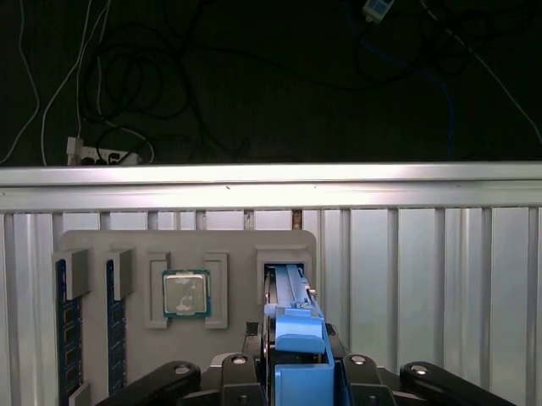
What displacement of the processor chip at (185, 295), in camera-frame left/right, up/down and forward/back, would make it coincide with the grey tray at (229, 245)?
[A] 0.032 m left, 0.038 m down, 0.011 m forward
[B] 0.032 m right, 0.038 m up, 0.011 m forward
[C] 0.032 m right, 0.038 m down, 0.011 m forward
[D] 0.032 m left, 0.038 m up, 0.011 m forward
[B] 0.032 m right, 0.038 m up, 0.011 m forward

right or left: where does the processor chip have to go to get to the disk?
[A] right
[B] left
[A] right

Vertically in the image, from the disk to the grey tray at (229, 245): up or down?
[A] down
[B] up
[B] up

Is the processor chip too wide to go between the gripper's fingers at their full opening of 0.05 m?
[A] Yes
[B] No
[B] No

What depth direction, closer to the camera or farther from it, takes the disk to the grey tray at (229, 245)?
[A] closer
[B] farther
[B] farther

